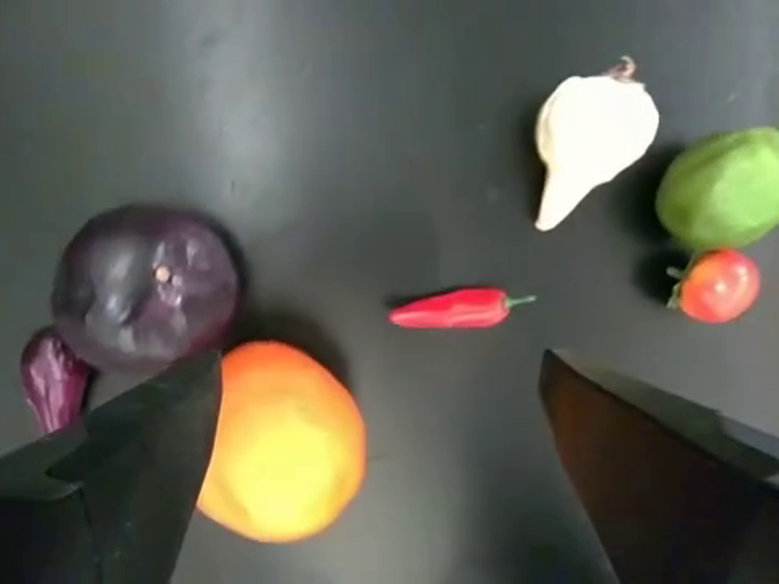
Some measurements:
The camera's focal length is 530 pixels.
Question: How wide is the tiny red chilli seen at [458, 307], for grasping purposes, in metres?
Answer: Best guess: 0.018 metres.

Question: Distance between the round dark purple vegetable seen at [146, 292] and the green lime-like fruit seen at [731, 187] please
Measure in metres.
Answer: My estimate is 0.225 metres.

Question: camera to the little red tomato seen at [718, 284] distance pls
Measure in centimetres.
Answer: The camera is 21.7 centimetres from the little red tomato seen at [718, 284].

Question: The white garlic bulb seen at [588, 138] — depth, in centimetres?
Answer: I'd estimate 20.3 centimetres.

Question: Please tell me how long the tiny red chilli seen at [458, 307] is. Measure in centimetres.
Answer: About 5.2 centimetres, I think.

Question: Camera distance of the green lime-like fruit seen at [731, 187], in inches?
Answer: It's roughly 8.0 inches from the lens.

